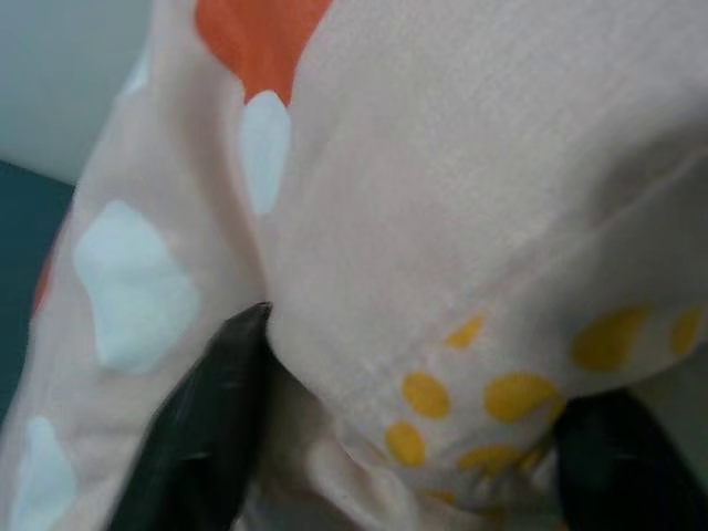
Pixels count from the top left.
What is the direct line distance between the pillow fabric at pixel <443, 221> and the surface at <172, 90>? Tell me briefly. I'd say 8.3 centimeters.
Say the depth of the pillow fabric at pixel <443, 221>. Tell me briefly. Estimated at 5.9 centimeters.
Checking: how far is the surface at <370, 352> from my camera right now? Tell me briefly. Roughly 6.7 centimeters.
Now find how far the surface at <370, 352> is from the surface at <134, 284>. Tell me briefly. My estimate is 6.8 centimeters.
what is distance between the surface at <173, 111> and the surface at <302, 475>
Tell me briefly. 8.7 centimeters or so.
From where this photo was taken, how far away is the surface at <172, 90>? Tell me briefly. It's 10.8 centimeters away.
Where along the depth axis is the surface at <302, 475>, counting from the camera? Tell me briefly. Estimated at 8.6 centimeters.
Next: the surface at <107, 381> or the surface at <316, 344>, which is closer to the camera? Tell me briefly. The surface at <316, 344> is nearer.
